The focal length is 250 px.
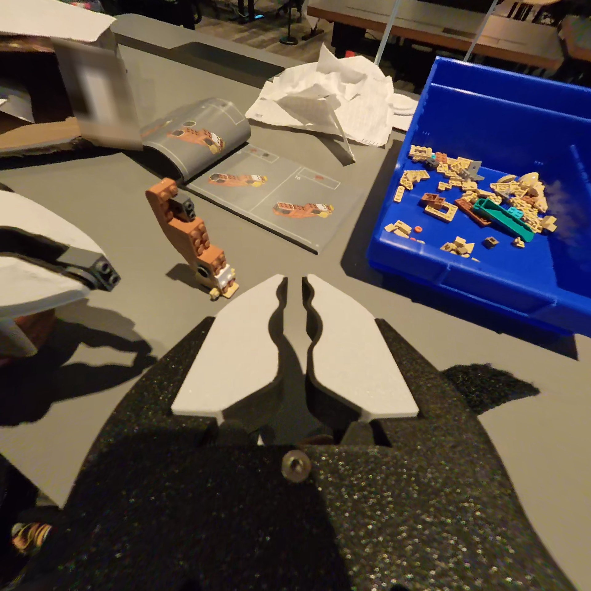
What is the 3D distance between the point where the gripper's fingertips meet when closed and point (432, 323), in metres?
0.15

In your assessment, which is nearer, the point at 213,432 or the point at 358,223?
the point at 213,432

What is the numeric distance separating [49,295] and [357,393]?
11.4cm

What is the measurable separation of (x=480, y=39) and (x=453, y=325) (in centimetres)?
169.5

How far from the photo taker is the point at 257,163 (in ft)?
1.09

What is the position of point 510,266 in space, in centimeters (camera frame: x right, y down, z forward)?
(22.7, -3.1, 26.2)

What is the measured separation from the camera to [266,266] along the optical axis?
0.24 meters

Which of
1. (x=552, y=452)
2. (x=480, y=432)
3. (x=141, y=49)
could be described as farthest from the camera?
(x=141, y=49)

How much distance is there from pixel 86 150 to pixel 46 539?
435 mm

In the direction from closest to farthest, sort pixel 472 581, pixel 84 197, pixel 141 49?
1. pixel 472 581
2. pixel 84 197
3. pixel 141 49

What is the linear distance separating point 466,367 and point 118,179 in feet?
1.36

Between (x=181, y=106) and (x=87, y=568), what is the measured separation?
513 mm

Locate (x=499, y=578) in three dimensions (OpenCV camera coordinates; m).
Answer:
(0.031, 0.043, 0.038)

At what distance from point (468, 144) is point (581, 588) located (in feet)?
1.47

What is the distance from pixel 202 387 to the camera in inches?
2.71

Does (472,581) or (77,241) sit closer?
(472,581)

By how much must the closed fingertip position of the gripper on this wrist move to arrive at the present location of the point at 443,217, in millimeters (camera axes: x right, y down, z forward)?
(175, -83, 148)

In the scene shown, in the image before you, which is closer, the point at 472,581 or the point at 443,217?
the point at 472,581

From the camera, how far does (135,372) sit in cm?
18.3

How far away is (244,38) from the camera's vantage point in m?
3.21

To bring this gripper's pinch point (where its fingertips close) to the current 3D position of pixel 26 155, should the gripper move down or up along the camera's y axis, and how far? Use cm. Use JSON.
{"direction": "up", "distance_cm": 16.5}

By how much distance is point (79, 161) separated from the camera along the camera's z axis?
1.030 ft

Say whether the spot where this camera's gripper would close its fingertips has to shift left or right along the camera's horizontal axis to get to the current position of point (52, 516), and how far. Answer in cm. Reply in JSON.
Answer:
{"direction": "left", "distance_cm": 17.8}

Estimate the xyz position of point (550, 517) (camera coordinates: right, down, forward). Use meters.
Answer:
(0.158, 0.137, 0.153)

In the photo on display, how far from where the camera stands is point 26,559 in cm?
17.1

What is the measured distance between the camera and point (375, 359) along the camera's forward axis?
3.10 inches

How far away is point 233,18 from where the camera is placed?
143.73 inches
